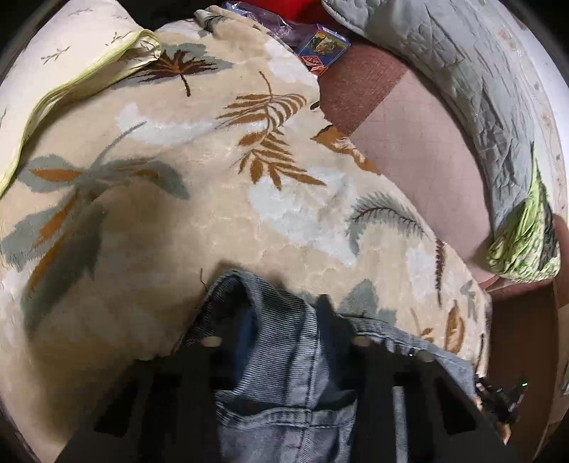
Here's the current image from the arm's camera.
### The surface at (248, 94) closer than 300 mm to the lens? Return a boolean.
true

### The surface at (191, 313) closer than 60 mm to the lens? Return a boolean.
false

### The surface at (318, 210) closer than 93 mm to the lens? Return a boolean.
false

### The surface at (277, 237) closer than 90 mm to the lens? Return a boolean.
false

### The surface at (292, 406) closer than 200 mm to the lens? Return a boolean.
true

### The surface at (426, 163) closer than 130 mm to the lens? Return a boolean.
false

